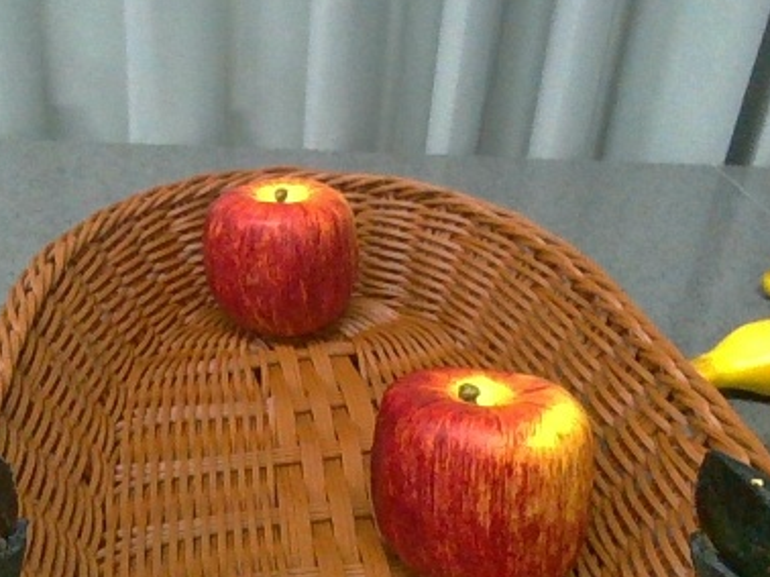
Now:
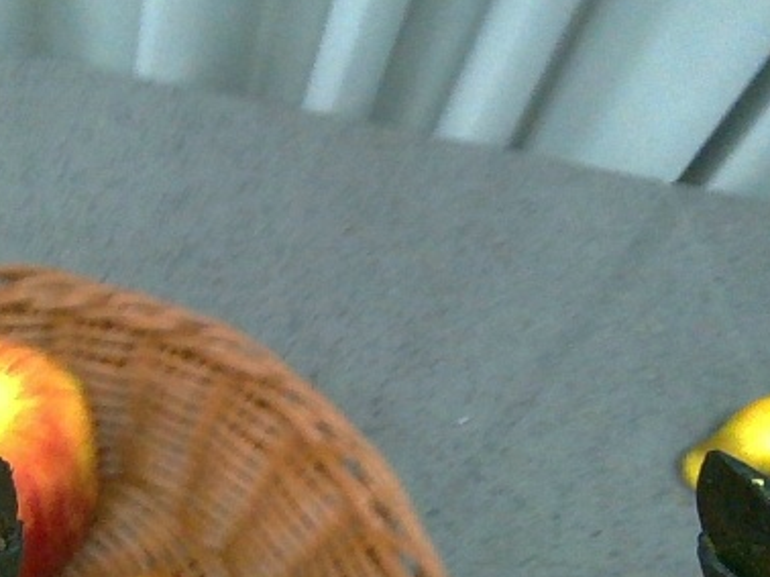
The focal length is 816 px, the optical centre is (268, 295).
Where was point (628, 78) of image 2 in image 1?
[661, 96]
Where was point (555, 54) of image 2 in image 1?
[600, 87]
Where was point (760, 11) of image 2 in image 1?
[740, 21]
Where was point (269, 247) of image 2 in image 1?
hidden
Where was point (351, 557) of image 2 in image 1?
[521, 264]
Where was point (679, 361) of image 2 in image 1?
[747, 246]
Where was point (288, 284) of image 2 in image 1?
hidden
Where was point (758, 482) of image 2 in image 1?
on the gripper
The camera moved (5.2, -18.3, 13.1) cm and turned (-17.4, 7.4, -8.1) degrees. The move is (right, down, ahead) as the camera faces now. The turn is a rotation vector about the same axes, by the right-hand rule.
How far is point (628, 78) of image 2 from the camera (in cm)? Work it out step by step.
Match in image 1: (661, 96)
Lens distortion: small
With the camera's turn undone = (661, 96) rotated by (17.4, -7.4, 8.1) degrees = (618, -118)
Shift in y = -118 - 78 = -196 px
Pixels from centre = -118 - 295 = -413 px
Depth = (focal length · move down - pixels from centre · move ahead) / shift = (816 · (-18.3) - (-413) · 13.1) / (-196) = (-14932.8 - (-5410.3)) / (-196) = -9522.5 / (-196) = 48.6 cm
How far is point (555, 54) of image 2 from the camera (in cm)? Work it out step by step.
Match in image 1: (600, 87)
Lens distortion: small
With the camera's turn undone = (600, 87) rotated by (17.4, -7.4, 8.1) degrees = (561, -141)
Shift in y = -141 - 54 = -195 px
Pixels from centre = -141 - 295 = -436 px
Depth = (focal length · move down - pixels from centre · move ahead) / shift = (816 · (-18.3) - (-436) · 13.1) / (-195) = (-14932.8 - (-5711.6)) / (-195) = -9221.2 / (-195) = 47.3 cm
